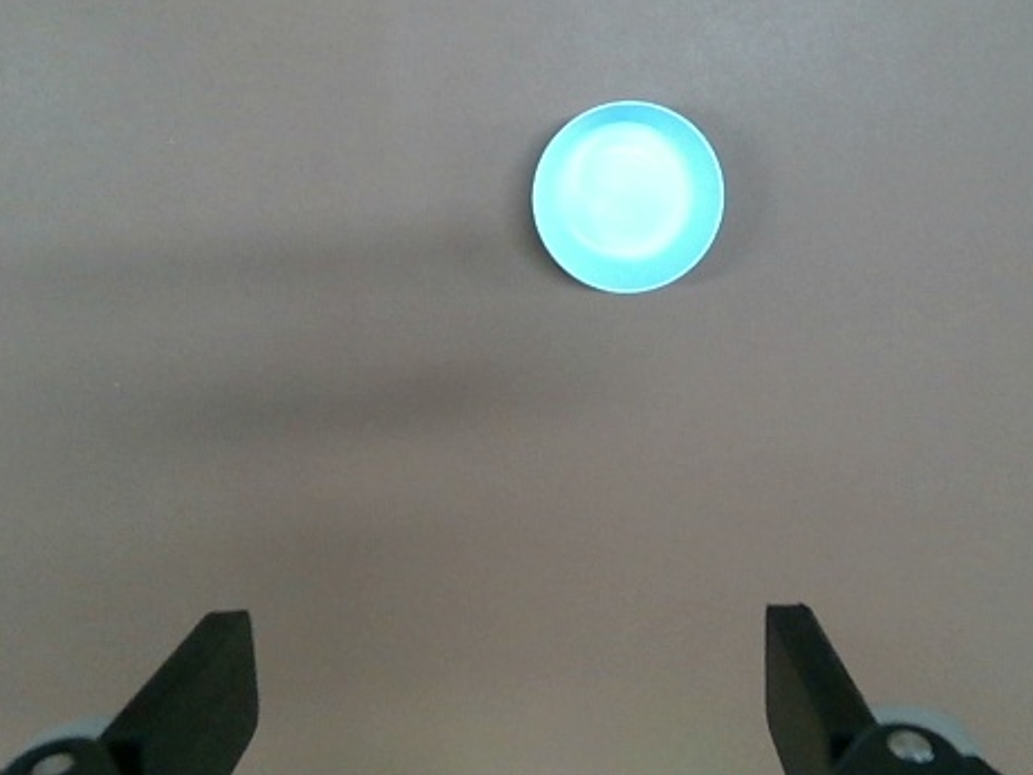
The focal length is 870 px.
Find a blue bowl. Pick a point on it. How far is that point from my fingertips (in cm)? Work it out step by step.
Where the fingertips would meet: at (510, 621), depth: about 16.4 cm
Blue bowl: at (630, 178), depth: about 58.0 cm
Ahead = object depth - fingertip depth = 58.0 - 16.4 = 41.6 cm
Right of the fingertips: about 5.3 cm
Down from the fingertips: about -14.5 cm
Straight-line distance = sqrt(ahead^2 + right^2 + down^2) = sqrt(41.6^2 + 5.3^2 + (-14.5)^2) = 44.4 cm
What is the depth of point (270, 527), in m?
0.641
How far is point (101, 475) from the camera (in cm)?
63.2
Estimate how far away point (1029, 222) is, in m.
0.591
